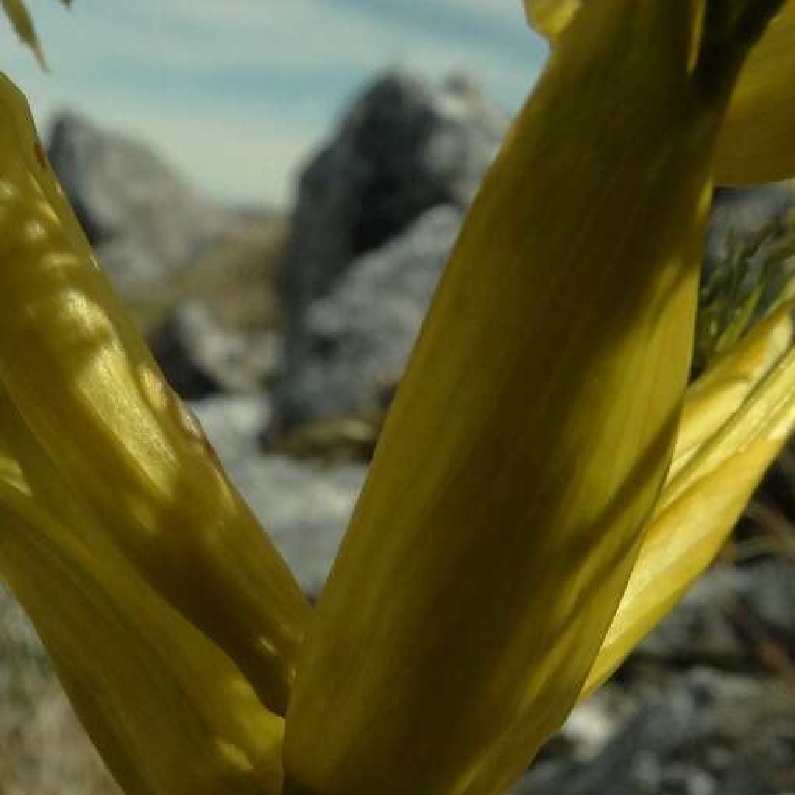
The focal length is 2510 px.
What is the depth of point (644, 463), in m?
1.10
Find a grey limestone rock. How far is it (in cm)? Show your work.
Location: (382, 183)
Edge pixels: (276, 409), (471, 80)
Size in pixels = sqrt((471 - 276)**2 + (409 - 80)**2) = 382 px
Actual size ~ 65.0 cm
Depth = focal length * actual size / size in pixels = 2510 * 65.0 / 382 = 427.1 cm
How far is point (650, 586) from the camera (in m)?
1.15
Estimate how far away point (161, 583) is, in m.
1.13
